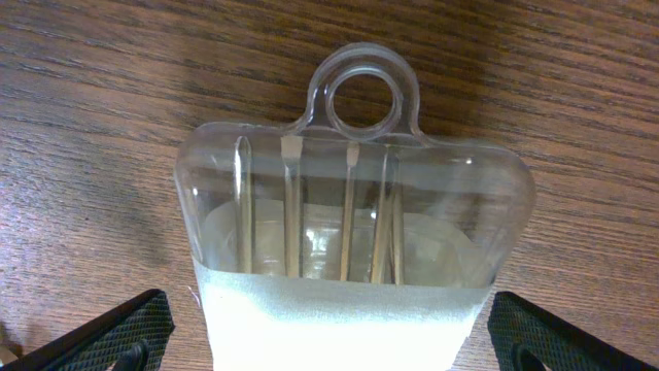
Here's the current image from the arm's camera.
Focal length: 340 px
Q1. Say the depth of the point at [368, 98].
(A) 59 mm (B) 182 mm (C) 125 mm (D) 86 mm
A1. D

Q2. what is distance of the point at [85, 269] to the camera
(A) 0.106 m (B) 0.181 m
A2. A

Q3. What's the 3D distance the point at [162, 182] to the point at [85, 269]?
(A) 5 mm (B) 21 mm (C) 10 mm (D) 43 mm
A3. D

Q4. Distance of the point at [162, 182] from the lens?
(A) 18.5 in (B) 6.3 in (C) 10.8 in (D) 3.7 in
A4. D

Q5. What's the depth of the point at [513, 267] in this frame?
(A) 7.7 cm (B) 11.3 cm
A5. B

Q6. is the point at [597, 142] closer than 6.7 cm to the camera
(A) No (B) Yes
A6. A

